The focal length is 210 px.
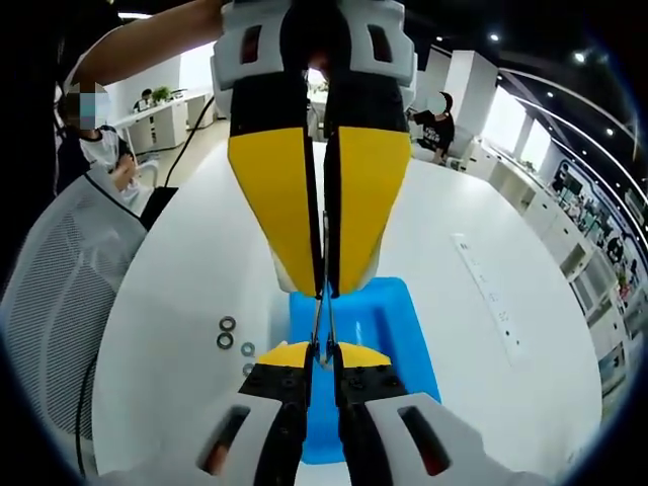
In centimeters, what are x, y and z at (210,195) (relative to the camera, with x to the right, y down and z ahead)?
(-22.7, -10.2, 37.0)

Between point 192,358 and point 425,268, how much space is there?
34.0 centimetres

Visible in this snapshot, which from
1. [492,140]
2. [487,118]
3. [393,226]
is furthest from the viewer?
[492,140]

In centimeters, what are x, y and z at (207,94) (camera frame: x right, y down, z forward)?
(-206.8, -267.8, 259.7)

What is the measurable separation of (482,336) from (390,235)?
23.0 cm

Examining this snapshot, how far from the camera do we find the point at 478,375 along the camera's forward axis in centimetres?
18.8

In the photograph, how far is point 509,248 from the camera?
1.353ft

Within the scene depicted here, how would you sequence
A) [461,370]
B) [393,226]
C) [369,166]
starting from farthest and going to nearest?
[393,226] → [461,370] → [369,166]

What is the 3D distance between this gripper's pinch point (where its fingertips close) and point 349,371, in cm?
5.0

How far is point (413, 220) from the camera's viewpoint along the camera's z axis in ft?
1.332

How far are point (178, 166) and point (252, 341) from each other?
2578mm

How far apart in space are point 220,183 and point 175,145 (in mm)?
3075

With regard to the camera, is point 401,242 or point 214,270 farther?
point 401,242

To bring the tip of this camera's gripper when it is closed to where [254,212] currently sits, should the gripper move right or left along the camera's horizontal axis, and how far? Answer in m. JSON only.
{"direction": "left", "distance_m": 0.023}

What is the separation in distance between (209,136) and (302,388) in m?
3.731

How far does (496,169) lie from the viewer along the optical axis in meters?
2.042

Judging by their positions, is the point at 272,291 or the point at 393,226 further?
the point at 393,226

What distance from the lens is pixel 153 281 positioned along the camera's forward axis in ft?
0.715

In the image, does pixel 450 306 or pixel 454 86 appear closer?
pixel 450 306

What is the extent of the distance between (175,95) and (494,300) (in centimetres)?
461.3

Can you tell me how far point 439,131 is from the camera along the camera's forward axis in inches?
62.18

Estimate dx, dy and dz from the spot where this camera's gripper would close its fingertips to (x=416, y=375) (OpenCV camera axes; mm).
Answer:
(82, 58, 38)

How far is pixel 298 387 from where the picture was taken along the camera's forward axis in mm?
66

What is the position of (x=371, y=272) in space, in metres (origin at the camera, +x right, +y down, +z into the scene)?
(0.014, 0.007, 0.063)

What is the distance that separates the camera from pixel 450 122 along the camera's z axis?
1.474 meters

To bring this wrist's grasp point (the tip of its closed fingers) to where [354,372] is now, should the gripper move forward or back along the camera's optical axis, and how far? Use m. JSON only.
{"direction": "back", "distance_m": 0.049}

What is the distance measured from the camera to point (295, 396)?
61 millimetres
